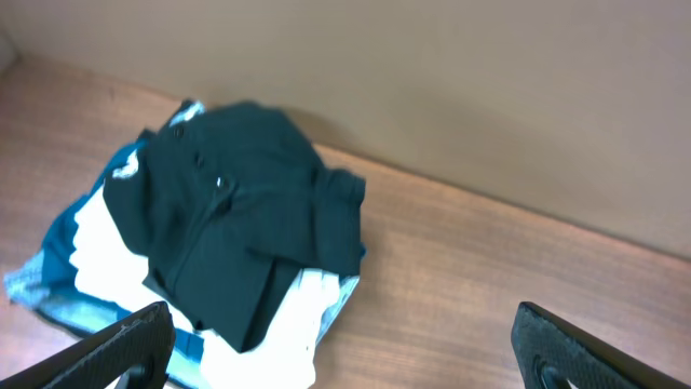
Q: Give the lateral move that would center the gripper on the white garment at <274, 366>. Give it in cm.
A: 5.6cm left
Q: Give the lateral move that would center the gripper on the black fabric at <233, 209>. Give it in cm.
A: 8.8cm left
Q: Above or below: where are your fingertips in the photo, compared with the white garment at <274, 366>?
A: above
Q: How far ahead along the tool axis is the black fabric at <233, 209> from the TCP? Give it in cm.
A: 17.0cm
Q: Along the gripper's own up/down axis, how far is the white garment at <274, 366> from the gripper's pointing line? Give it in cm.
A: 17.2cm down
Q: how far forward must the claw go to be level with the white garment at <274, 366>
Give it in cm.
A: 11.8cm
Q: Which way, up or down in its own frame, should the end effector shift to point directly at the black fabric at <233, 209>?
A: down
